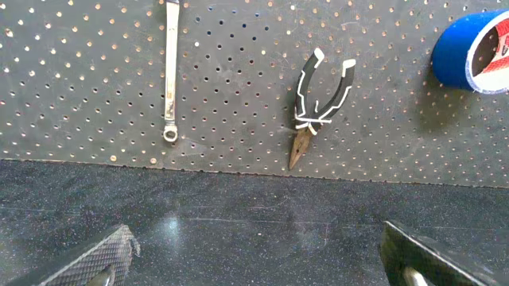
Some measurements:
Question: Does the pegboard seen at (x=416, y=131) sit on the left-hand side of the gripper in this picture? Answer in JSON.
Answer: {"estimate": false}

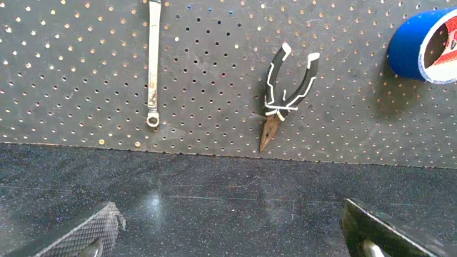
Question: Does the pegboard seen at (x=373, y=117) sit on the left-hand side of the gripper in this picture? Answer in JSON.
Answer: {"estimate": false}

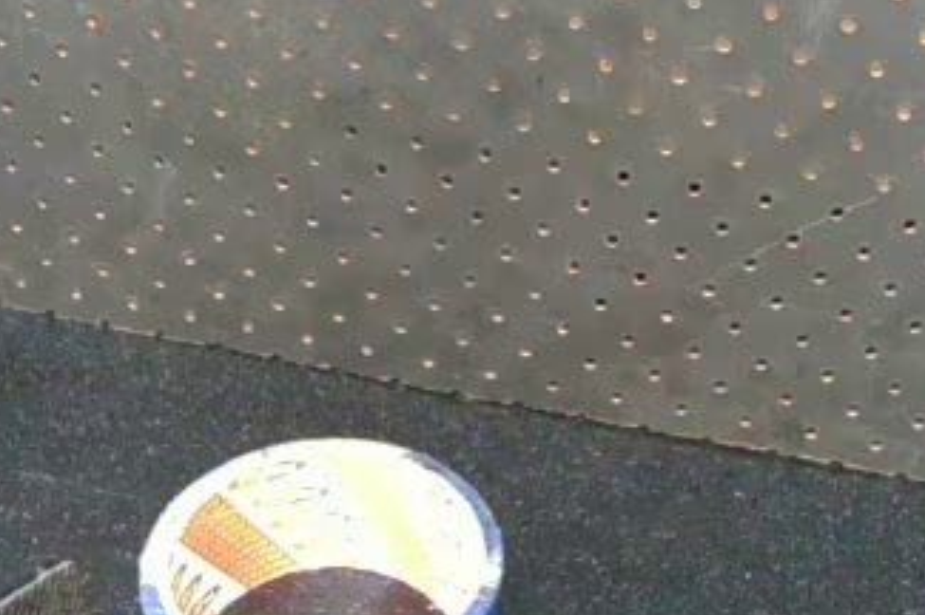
Question: Does the pegboard seen at (x=869, y=146) sit on the left-hand side of the gripper in this picture? Answer in JSON.
Answer: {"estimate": false}

